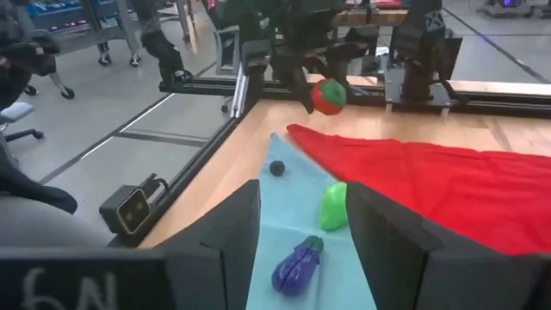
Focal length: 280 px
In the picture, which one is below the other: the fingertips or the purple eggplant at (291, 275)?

The purple eggplant at (291, 275) appears below the fingertips in the picture.

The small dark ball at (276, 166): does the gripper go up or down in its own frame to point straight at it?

Shift down.

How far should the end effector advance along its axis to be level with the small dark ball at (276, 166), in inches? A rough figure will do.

Estimated 12 inches.

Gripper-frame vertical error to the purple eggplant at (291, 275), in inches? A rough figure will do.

Move 6 inches down.

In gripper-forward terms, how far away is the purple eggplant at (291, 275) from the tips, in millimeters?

109 millimeters ahead.

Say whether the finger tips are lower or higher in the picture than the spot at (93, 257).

The finger tips are higher in the picture.

